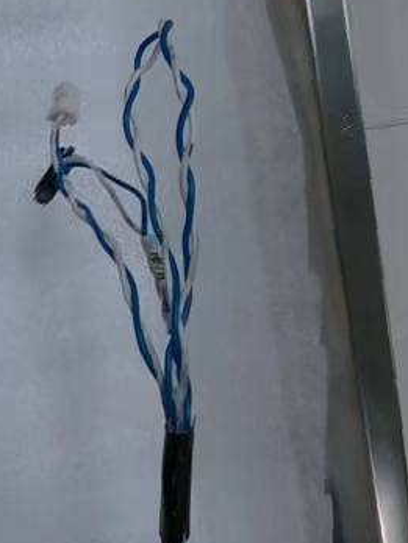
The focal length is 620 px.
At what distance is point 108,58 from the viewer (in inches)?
6.81

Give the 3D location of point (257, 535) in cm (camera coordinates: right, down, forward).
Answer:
(1.7, 8.6, 19.9)

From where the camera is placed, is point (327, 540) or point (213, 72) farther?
point (327, 540)

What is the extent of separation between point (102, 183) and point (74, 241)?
0.02m

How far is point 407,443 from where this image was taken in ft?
0.70

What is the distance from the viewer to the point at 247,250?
0.620ft

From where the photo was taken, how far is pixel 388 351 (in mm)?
172

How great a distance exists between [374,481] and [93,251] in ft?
0.34

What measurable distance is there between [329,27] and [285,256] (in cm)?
6.7

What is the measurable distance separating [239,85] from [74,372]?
98 millimetres

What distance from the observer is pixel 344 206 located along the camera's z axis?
16.7 centimetres

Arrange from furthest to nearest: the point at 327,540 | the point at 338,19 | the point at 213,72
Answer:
the point at 327,540, the point at 213,72, the point at 338,19

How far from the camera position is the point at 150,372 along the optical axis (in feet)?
0.61

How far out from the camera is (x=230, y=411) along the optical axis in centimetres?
19.3

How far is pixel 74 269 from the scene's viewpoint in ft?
0.58

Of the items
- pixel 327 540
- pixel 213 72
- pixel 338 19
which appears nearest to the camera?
pixel 338 19

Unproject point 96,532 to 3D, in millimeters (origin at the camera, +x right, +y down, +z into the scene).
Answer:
(-33, 80, 186)

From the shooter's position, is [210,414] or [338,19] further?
[210,414]

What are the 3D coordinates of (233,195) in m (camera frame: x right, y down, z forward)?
(0.009, -0.023, 0.186)

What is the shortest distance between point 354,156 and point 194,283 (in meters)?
0.06

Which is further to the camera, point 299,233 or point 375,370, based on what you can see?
point 299,233

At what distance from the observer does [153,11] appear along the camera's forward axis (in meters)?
0.17

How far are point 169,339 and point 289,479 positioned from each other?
2.45 inches
